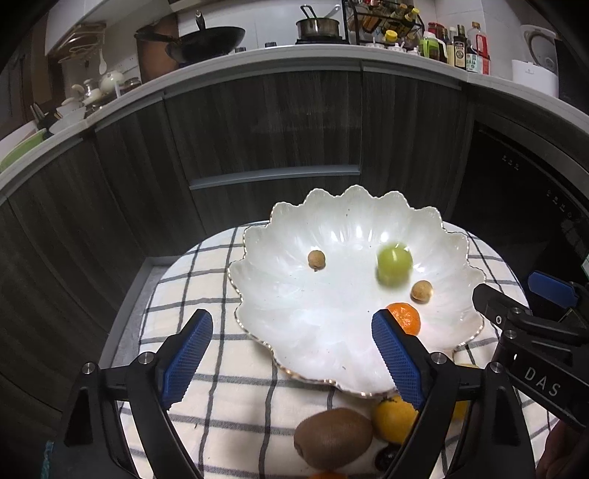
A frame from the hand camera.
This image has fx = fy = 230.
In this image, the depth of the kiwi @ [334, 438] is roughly 12 cm.
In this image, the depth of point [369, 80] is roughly 51 cm.
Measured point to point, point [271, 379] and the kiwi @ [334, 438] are 10 cm apart.
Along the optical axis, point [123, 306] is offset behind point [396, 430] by 64 cm.
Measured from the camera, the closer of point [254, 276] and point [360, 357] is point [360, 357].
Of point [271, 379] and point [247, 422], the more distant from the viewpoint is point [271, 379].
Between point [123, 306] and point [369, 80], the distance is 124 cm.
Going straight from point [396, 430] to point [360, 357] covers 9 cm.
